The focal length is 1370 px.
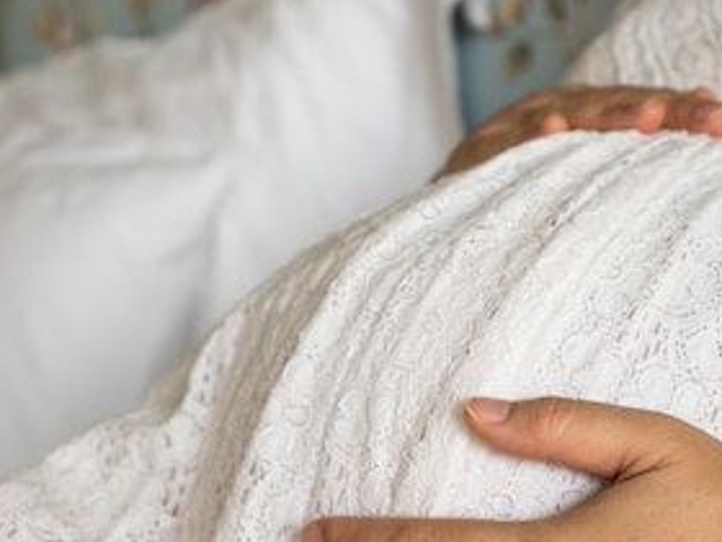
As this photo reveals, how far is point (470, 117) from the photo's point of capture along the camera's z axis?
4.47ft

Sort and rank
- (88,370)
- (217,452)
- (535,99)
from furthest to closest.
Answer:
(88,370) > (535,99) > (217,452)

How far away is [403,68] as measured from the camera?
130 cm

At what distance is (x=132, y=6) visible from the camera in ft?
5.74

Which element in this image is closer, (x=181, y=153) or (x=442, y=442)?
(x=442, y=442)

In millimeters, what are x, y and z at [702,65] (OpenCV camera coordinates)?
(211, -126, 857)

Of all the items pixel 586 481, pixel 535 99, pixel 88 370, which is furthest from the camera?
pixel 88 370

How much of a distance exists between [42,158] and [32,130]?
9 cm

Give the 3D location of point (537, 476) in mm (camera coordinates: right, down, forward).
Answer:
(76, 89, 592)

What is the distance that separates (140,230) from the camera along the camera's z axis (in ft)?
4.04

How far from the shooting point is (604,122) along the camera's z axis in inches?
32.0

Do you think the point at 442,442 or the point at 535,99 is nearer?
the point at 442,442

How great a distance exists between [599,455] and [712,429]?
66mm

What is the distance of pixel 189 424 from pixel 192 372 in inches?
1.3

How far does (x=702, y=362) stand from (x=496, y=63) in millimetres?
751

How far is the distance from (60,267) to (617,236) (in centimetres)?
68

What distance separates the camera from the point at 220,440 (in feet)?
2.38

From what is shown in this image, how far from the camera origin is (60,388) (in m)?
1.22

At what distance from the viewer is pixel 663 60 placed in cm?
89

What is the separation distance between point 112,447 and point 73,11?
3.88ft

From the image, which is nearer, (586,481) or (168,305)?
(586,481)

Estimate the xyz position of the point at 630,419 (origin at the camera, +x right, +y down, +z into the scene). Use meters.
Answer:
(0.11, 0.06, 0.56)

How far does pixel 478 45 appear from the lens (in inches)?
52.9
